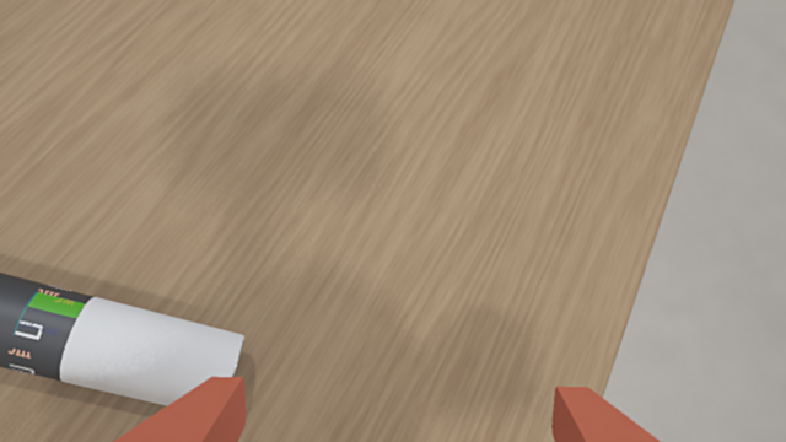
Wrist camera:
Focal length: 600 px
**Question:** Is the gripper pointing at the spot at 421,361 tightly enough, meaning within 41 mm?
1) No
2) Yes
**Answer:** 2)

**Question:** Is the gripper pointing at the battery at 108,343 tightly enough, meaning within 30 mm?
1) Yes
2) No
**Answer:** 2)

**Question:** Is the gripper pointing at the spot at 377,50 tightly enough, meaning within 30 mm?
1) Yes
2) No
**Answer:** 2)

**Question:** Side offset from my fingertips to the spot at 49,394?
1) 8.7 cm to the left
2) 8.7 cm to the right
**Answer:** 1)

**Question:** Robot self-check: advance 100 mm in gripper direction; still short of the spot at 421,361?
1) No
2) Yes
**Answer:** 1)

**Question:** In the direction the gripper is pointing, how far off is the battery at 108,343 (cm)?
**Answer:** 1.0 cm.

